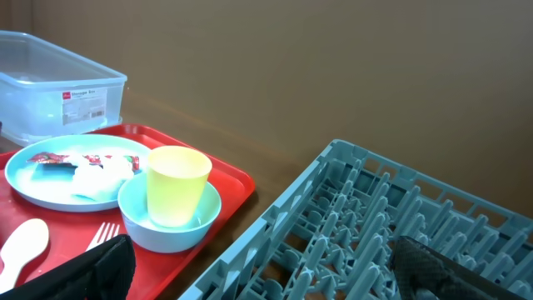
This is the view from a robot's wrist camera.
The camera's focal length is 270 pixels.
Question: Would the gripper still be short of the tray at <72, 227> after advancing 400 millimetres in the direction it points? True or false?
Answer: False

Question: need to line the fingers up with the red wrapper at <47, 157>, which way, left or right?
Answer: left

Question: Along the approach direction, how far is the plate at <42, 182> past the fingertips in millimetres? Digits only.
Answer: 224

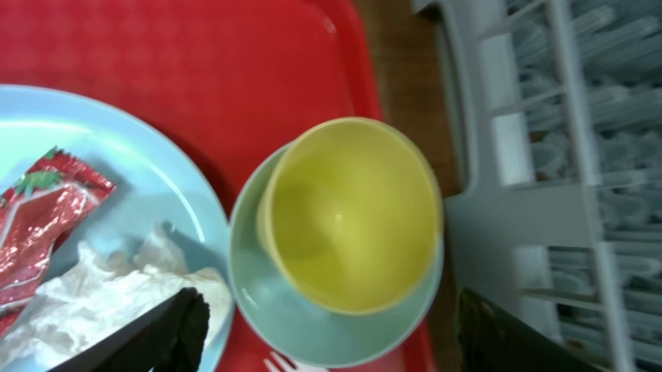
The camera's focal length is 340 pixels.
Question: Would the gripper still be short of the plate at <52, 118> after advancing 40 millimetres in the direction it points? True or false?
Answer: True

Question: need to line the fingers up with the white tissue at <90, 301>, which way, left or right?
Answer: left

Question: Along the approach direction, how far is the white tissue at <90, 301> past the fingertips in millimetres? Digits only.
Answer: 29

